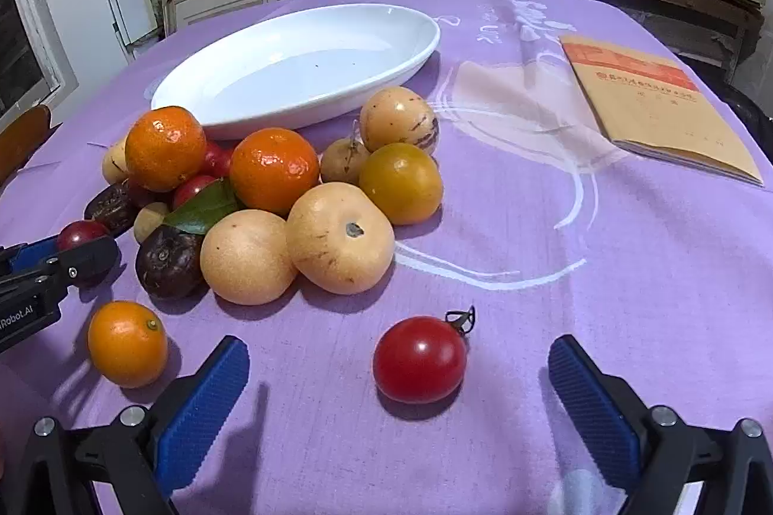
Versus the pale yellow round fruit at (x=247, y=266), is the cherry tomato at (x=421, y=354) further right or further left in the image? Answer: right
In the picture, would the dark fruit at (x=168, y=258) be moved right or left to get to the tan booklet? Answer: right
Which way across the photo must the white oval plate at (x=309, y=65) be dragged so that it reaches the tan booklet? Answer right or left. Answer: right
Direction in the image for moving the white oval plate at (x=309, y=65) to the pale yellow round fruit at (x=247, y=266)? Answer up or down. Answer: down
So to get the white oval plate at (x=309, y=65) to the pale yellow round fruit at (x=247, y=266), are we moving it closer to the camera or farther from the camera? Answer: closer
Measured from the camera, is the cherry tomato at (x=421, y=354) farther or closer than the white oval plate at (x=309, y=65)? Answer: closer
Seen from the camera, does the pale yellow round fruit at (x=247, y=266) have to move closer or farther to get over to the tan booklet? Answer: farther
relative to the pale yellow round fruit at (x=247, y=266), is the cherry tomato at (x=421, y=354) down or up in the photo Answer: down
